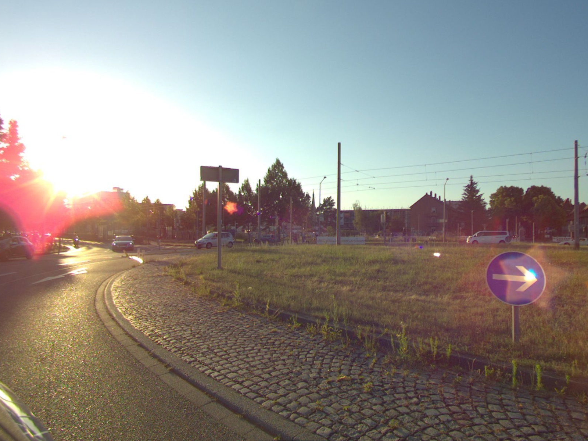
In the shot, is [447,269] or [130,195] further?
[130,195]

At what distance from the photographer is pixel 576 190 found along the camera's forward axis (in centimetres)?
2923

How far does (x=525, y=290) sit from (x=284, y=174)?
6356cm

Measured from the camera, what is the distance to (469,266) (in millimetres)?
10993

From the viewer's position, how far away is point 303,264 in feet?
41.3

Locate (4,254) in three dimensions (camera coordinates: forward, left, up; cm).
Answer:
(2158, 1671, -190)

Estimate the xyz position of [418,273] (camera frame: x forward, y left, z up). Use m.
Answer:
(9.25, -3.16, -1.32)

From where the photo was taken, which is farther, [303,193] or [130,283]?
[303,193]

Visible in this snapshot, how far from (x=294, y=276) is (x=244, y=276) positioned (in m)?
1.27

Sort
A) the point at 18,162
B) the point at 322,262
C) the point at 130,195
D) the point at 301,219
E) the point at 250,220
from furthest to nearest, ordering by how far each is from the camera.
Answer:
the point at 250,220 → the point at 301,219 → the point at 130,195 → the point at 18,162 → the point at 322,262

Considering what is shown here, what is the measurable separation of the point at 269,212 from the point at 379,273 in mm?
57910

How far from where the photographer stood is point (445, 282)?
7.87 m

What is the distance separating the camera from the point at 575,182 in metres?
29.3

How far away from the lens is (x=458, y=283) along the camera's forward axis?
7390mm

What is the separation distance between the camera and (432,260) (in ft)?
42.5

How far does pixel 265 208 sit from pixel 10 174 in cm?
4167

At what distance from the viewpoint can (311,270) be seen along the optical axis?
1034 cm

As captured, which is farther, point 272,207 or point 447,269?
point 272,207

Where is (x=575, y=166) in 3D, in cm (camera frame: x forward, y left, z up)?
(2927, -2290, 428)

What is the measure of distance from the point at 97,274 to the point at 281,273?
23.1ft

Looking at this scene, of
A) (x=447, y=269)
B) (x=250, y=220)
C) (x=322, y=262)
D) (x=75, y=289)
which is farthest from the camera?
(x=250, y=220)

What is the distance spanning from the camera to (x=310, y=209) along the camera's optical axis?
6818cm

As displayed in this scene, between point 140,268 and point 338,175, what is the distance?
19.7 meters
